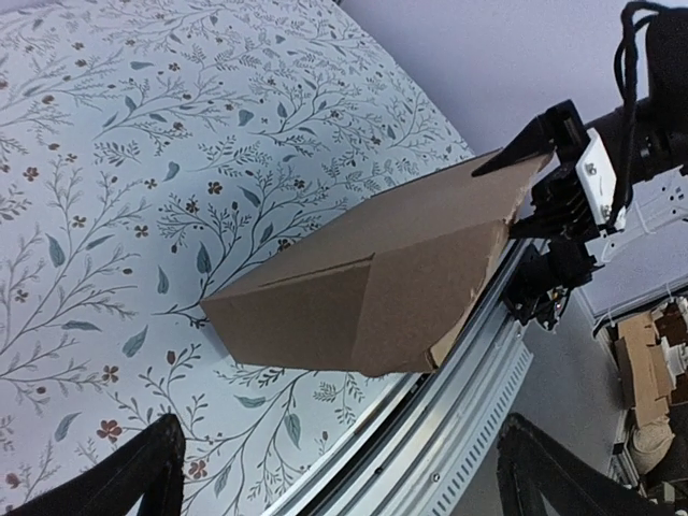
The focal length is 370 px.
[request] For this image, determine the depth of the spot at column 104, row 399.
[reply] Roughly 23.2 cm.
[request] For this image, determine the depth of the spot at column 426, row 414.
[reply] Roughly 37.7 cm.
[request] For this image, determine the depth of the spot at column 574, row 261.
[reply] Roughly 48.5 cm.
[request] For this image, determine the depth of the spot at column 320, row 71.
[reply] Roughly 56.1 cm.
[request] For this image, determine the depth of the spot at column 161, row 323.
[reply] Roughly 28.4 cm.
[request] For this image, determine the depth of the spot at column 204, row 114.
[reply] Roughly 40.1 cm.
